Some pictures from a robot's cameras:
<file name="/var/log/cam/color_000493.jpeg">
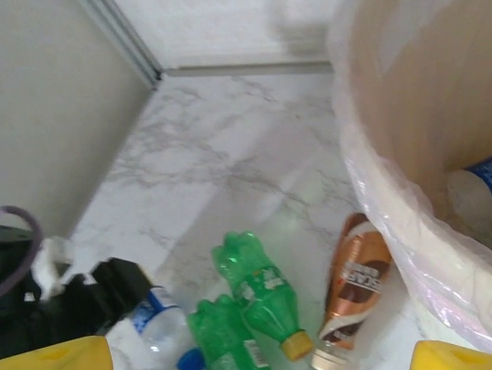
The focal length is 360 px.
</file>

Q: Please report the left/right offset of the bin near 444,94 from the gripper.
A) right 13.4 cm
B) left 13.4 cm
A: A)
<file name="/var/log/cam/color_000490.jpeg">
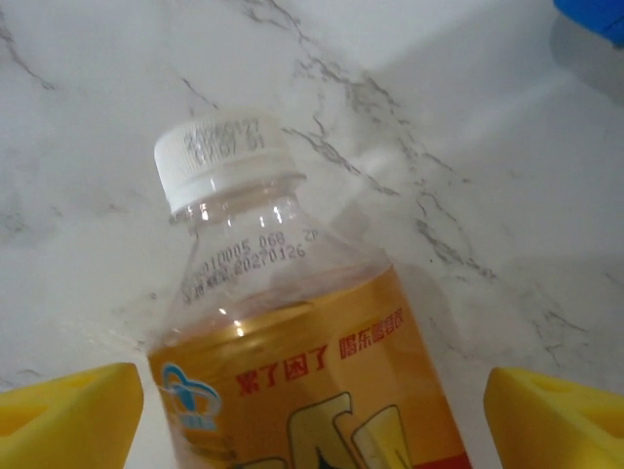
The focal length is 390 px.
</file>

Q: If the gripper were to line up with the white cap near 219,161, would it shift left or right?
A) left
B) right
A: A)
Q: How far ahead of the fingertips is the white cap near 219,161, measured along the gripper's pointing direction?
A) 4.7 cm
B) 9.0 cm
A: A)
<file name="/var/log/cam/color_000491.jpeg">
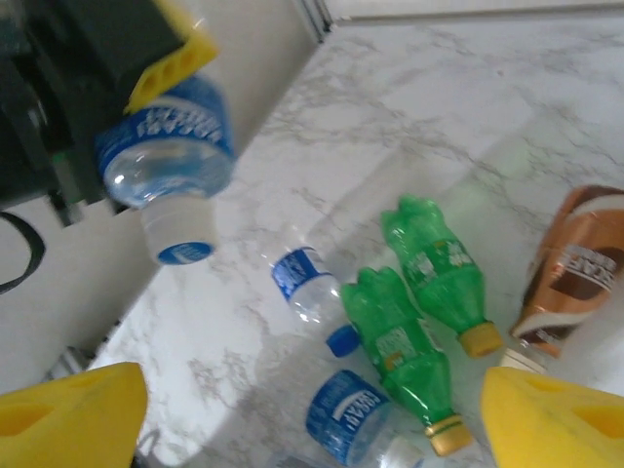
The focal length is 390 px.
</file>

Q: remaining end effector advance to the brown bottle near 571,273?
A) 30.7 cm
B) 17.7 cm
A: B)
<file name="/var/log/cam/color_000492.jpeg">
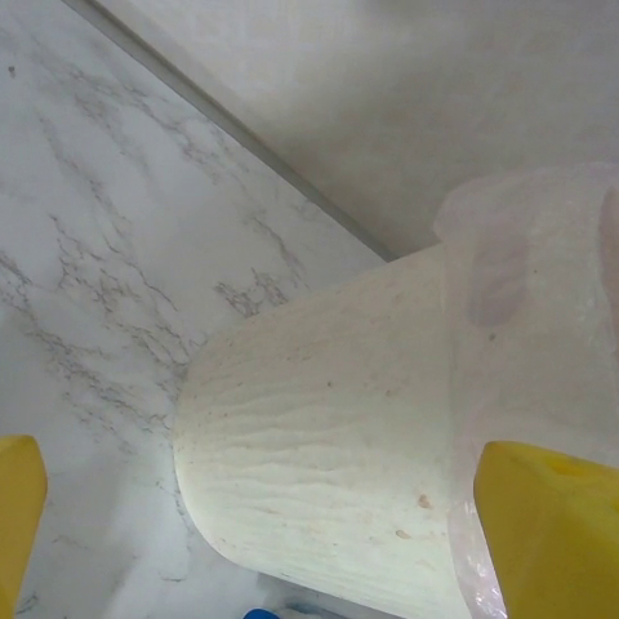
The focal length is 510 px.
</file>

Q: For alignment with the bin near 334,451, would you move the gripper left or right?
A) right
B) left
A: A)
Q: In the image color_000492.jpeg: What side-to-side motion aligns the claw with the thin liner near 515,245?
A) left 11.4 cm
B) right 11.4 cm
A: B)
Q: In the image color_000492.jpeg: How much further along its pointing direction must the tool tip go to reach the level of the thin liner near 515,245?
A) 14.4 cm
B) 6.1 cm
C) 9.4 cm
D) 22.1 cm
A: A)
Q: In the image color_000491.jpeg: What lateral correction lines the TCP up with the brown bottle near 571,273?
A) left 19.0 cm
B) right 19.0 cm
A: B)
